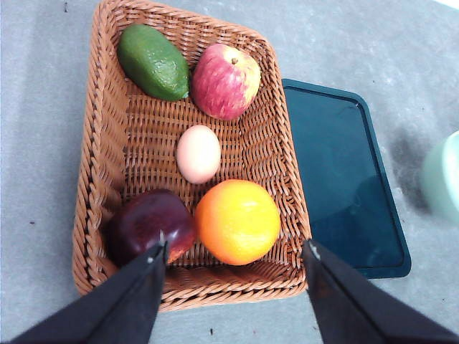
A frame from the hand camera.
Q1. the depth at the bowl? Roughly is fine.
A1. 43 centimetres from the camera.

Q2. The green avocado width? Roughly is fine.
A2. 5 centimetres or so.

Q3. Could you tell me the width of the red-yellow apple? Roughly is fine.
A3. That'd be about 7 centimetres.

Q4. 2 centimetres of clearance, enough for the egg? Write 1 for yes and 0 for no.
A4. 0

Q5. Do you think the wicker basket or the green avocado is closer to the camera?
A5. The wicker basket is closer.

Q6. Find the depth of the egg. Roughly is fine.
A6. Maybe 31 centimetres.

